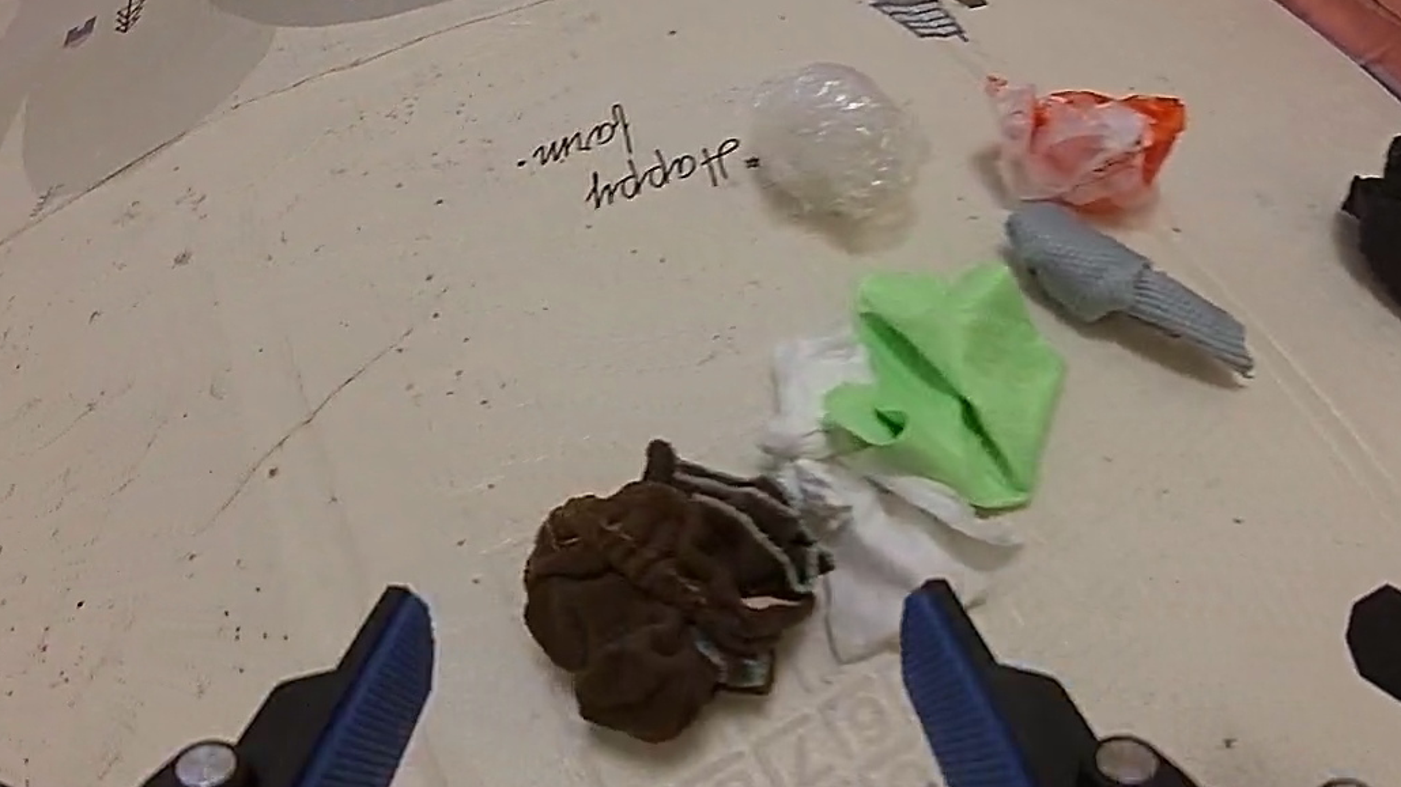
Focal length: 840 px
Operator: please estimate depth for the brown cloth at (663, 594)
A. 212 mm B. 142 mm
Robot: A
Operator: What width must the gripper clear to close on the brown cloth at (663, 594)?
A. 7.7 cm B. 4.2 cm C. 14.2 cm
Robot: A
